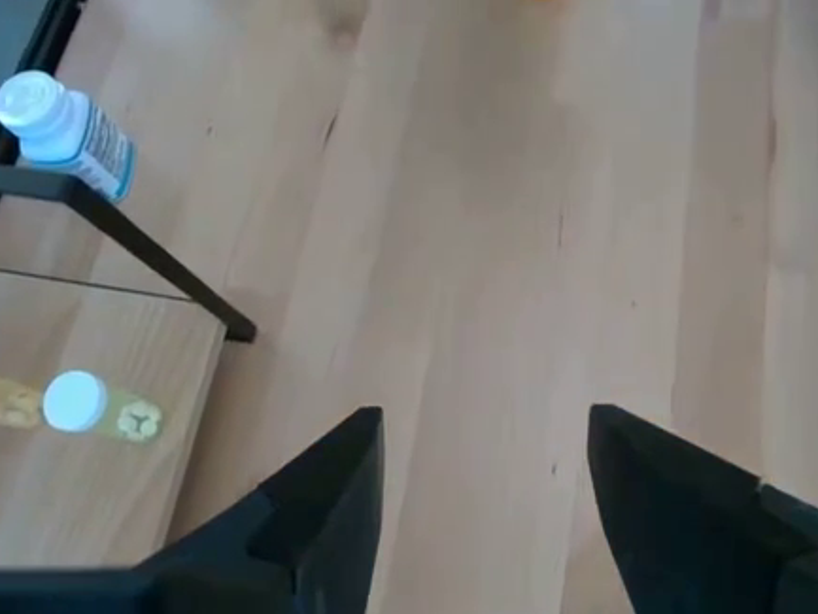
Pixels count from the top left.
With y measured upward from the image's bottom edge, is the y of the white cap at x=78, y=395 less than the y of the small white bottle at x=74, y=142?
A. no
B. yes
B
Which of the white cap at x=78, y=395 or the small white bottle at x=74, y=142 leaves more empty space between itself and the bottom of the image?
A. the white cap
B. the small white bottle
B
